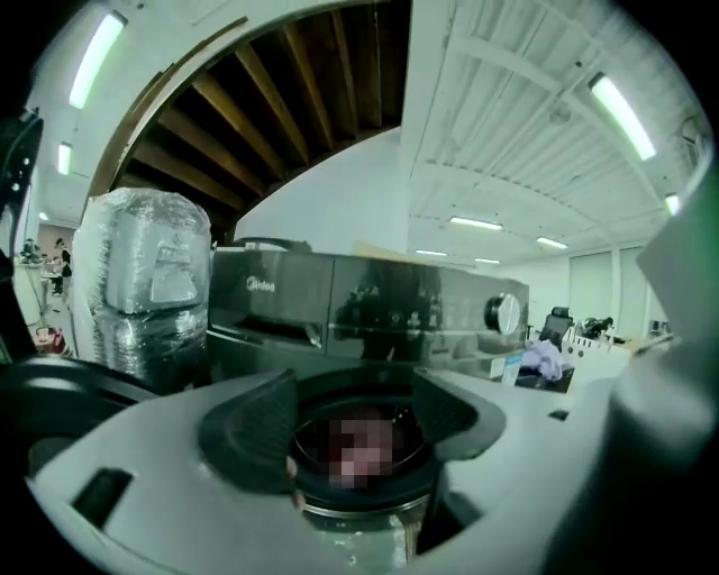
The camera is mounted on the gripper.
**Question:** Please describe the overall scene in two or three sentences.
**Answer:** A wide-angle view shows a dark Midea washing machine directly ahead, with a plastic-wrapped object standing to its left and a gripper in the foreground. A curved wooden staircase rises above it. The surrounding room is bright and white, with long ceiling lights and office furniture in the background.

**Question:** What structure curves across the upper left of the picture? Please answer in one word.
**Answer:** Staircase

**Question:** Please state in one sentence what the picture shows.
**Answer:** The picture shows a fisheye view from a gripper facing a dark household appliance in a large, brightly lit indoor space.

**Question:** Find the depth of the spot at (x=351, y=331). I need it in m.
**Answer:** The camera is 0.214 m from the spot at (x=351, y=331).

**Question:** distance from camera to the spot at (x=272, y=147) in m?
**Answer:** Maybe 1.137 m.

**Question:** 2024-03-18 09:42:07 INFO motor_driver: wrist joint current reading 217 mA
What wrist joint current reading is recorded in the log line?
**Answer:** The recorded wrist joint current reading is 217 mA.

**Question:** Tell me the distance from the viewpoint to the round silver knob at (x=509, y=316). I need it in m.
**Answer:** Maybe 0.222 m.

**Question:** How far into the scene is the dark grey front-loading washing machine at (x=371, y=309), counting from the camera in m?
**Answer:** That's 0.216 m.

